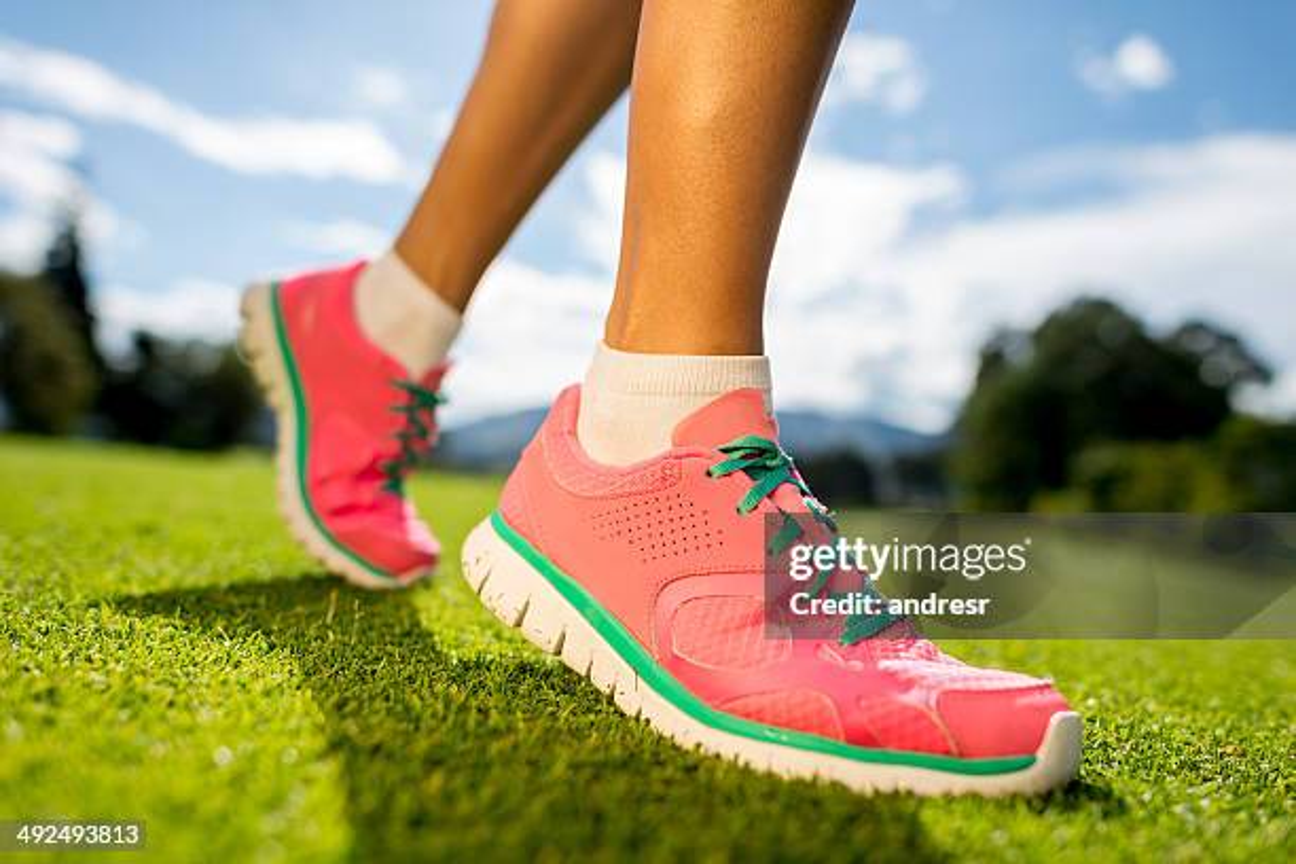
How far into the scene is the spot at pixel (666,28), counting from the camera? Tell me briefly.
The range from the camera to the spot at pixel (666,28) is 55.2cm.
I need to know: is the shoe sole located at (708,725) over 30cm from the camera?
yes
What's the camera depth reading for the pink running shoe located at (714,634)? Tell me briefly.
In camera coordinates, the pink running shoe located at (714,634) has a depth of 55.4cm.
